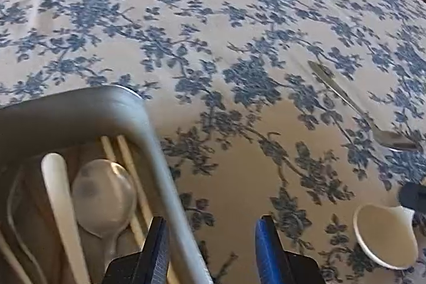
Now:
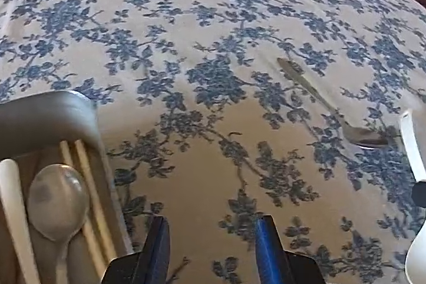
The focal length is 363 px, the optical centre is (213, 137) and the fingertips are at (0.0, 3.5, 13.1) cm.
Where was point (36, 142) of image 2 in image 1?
[76, 137]
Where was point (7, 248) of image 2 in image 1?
[50, 245]
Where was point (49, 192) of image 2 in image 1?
[96, 188]
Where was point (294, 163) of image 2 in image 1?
[330, 163]
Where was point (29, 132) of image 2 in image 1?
[68, 126]
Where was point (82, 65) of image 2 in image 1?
[117, 61]
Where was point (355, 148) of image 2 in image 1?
[385, 150]
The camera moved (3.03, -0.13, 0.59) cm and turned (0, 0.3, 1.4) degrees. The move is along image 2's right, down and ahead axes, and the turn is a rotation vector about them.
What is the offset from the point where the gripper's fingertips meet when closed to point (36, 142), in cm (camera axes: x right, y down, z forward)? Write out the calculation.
Match in image 1: (76, 137)
Lens distortion: too large to triangulate
Estimated depth ≈ 24.3 cm
Right of the camera ≈ -12.9 cm
Down from the camera ≈ 0.4 cm
Offset = (right, down, depth) - fingertips = (-12.9, 0.4, 24.3) - (0.0, 3.5, 13.1) = (-12.9, -3.1, 11.2) cm
Between the fingers? no
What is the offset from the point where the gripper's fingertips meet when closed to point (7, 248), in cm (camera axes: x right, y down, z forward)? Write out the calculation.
Match in image 1: (50, 245)
Lens distortion: too large to triangulate
Estimated depth ≈ 20.1 cm
Right of the camera ≈ -13.5 cm
Down from the camera ≈ 7.3 cm
Offset = (right, down, depth) - fingertips = (-13.5, 7.3, 20.1) - (0.0, 3.5, 13.1) = (-13.5, 3.8, 7.0) cm
Between the fingers? no
